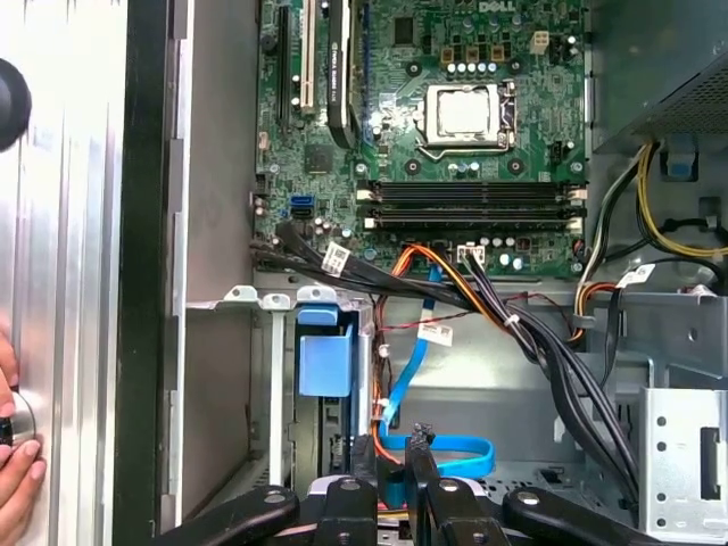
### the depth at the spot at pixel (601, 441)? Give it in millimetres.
Around 216 mm.

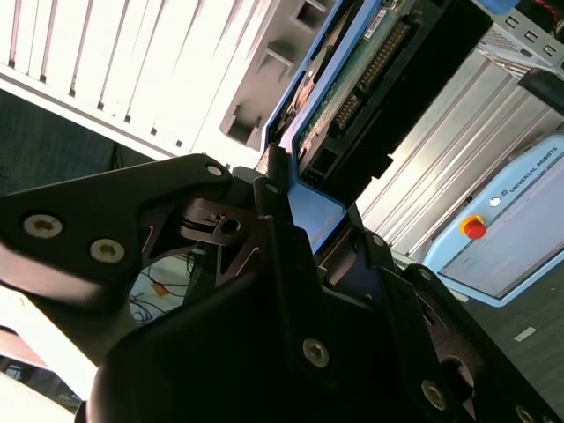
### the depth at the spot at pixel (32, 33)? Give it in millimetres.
Around 446 mm.

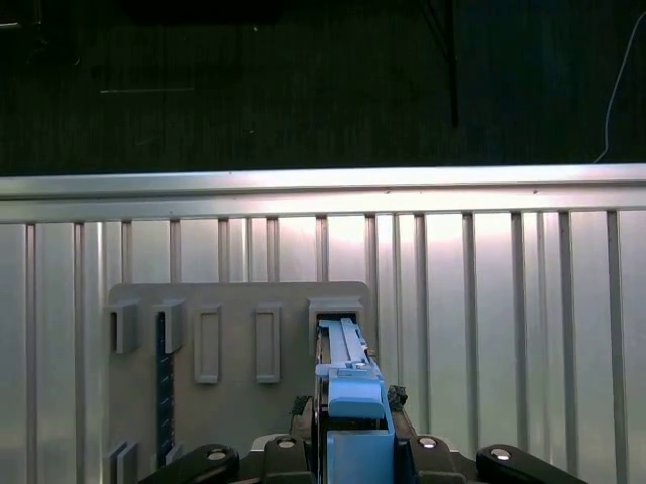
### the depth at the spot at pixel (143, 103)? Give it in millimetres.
Around 1114 mm.

